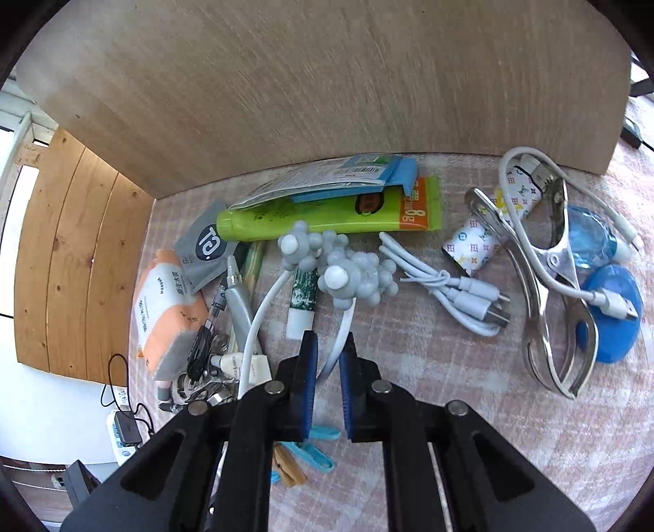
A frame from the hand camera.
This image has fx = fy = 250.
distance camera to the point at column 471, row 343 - 4.2 inches
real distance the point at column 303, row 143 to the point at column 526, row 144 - 5.7 inches
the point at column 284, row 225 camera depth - 6.0 inches
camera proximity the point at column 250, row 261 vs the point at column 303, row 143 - the point at column 303, row 143
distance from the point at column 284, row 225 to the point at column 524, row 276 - 5.3 inches
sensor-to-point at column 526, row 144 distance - 3.6 inches
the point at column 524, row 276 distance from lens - 3.4 inches
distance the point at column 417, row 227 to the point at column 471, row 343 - 2.6 inches
